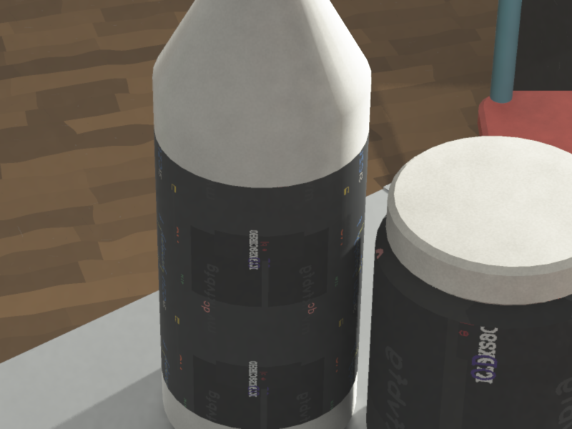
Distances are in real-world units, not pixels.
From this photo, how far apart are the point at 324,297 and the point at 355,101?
70 millimetres

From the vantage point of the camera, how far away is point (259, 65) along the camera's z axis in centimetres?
58.8

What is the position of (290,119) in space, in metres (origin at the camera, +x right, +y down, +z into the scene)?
(0.001, -0.028, 0.591)

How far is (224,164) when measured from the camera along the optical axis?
1.966 ft

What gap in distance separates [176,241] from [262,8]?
0.088m

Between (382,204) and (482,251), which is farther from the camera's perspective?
(382,204)

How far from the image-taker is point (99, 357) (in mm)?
713

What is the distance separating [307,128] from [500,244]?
0.227 ft

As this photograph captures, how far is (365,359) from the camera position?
71.5 cm

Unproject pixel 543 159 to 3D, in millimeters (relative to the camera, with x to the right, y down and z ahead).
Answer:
(83, -18, 638)

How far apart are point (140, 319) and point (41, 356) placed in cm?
4.0

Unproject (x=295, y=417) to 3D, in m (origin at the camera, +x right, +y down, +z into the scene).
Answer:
(0.003, 0.068, 0.662)

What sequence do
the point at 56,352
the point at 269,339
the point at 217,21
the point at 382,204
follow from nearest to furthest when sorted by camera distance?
1. the point at 217,21
2. the point at 269,339
3. the point at 56,352
4. the point at 382,204

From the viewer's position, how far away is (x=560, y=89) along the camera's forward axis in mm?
3009

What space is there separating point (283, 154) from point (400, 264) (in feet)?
0.181

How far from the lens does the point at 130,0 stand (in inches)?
139.13

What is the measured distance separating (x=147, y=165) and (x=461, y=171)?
8.239ft

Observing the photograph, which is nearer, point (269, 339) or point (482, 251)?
point (482, 251)

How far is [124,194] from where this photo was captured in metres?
3.066

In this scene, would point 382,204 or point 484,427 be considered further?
point 382,204

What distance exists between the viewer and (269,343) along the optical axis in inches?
25.18

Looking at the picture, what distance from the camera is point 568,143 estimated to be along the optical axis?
2384mm

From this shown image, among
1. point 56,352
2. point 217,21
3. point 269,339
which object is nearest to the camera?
point 217,21
